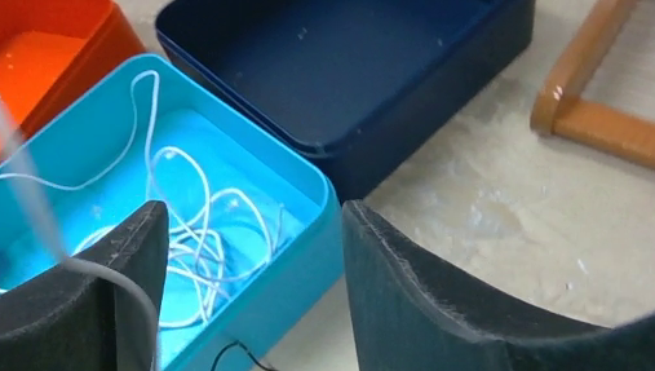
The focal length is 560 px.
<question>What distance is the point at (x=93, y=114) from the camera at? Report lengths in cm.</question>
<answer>About 34.9 cm.</answer>
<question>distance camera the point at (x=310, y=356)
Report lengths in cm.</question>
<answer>About 28.6 cm.</answer>
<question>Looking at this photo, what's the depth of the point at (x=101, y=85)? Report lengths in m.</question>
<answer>About 0.342 m.</answer>
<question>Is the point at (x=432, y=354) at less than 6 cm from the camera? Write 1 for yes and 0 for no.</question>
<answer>0</answer>
